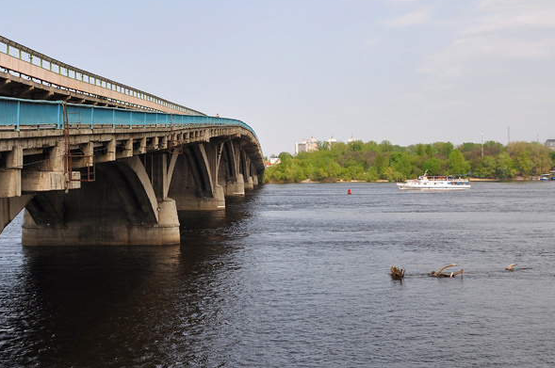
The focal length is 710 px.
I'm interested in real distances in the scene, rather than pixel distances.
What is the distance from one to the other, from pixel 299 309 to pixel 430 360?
8.30 metres

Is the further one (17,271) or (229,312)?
(17,271)

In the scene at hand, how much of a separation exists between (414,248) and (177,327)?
26560 mm

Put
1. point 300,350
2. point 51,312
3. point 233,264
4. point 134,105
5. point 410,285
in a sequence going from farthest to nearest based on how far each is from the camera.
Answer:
point 134,105, point 233,264, point 410,285, point 51,312, point 300,350

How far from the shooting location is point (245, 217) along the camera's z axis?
74787mm

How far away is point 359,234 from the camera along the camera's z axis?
5833 cm

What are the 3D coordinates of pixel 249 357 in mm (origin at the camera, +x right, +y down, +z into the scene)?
(-906, 5539, 22734)

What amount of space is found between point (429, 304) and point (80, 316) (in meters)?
14.4

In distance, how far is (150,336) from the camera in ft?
81.7

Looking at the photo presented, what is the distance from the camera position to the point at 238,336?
2527 centimetres

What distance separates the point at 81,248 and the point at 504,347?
29125 mm

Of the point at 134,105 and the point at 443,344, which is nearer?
the point at 443,344

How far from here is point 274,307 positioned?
29.9m

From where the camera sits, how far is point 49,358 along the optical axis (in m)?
21.9

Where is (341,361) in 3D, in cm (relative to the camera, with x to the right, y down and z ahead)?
(197, 549, 2201)

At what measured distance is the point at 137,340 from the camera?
24317mm

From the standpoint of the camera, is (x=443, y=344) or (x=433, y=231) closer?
(x=443, y=344)

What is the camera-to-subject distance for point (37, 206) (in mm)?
43535

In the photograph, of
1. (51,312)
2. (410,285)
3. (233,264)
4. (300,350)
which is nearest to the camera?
(300,350)

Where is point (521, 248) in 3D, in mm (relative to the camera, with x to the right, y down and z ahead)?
(16807, 4408, 49269)

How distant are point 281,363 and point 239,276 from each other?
52.4 ft

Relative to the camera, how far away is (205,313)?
28843 millimetres

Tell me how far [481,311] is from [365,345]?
24.8ft
